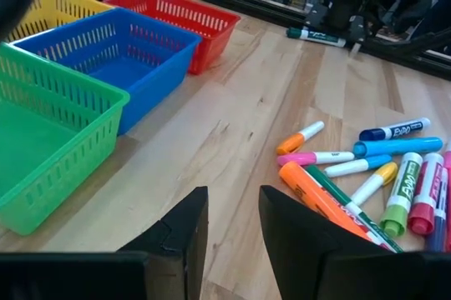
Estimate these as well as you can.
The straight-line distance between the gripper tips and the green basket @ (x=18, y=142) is 0.197 meters.
